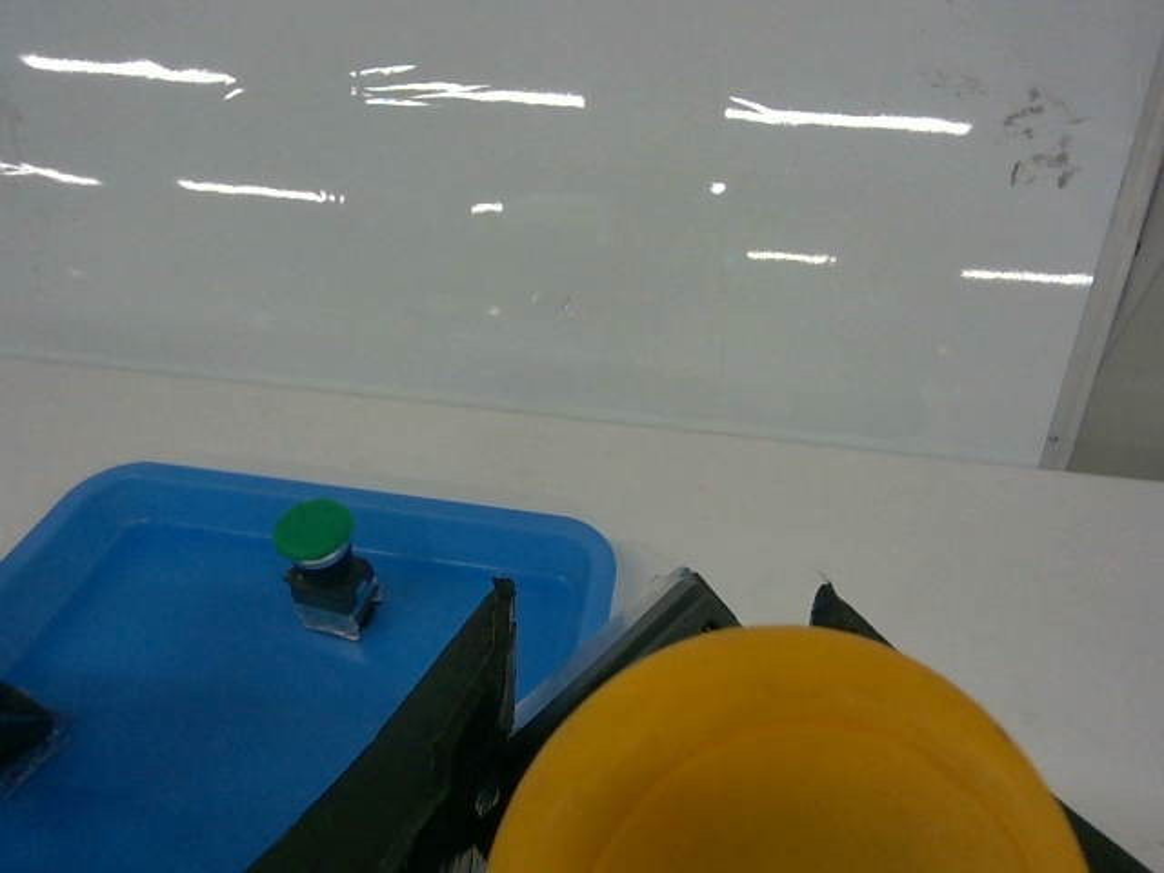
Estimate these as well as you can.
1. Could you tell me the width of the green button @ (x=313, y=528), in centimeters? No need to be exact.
It measures about 4 centimeters.
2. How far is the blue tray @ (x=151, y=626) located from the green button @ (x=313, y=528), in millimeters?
Around 129 millimeters.
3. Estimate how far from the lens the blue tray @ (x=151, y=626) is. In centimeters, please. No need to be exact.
Roughly 40 centimeters.
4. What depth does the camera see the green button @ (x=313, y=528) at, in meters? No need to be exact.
Approximately 0.36 meters.
